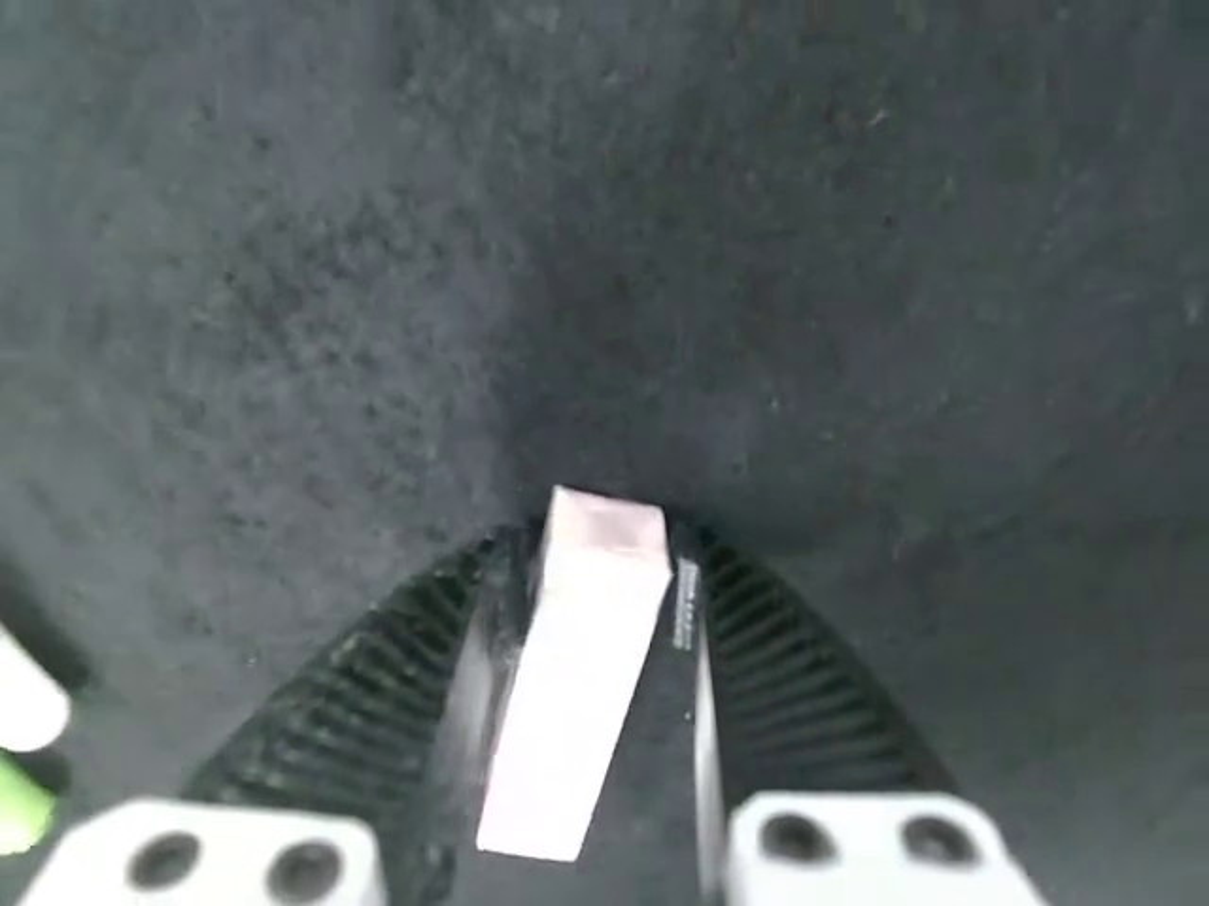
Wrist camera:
- Looking at the pale eraser-like block, how wide is it (millimeters)? A rough figure will do. Just the number. (Use 'can't see it' if it's out of view.)
= 17
